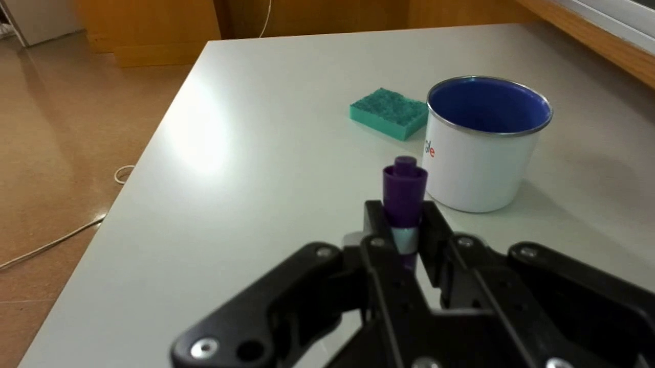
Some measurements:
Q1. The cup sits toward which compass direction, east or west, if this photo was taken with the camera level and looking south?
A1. west

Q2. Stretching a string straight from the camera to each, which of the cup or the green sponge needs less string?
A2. the cup

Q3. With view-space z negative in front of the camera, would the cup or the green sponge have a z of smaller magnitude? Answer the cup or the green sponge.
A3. the cup

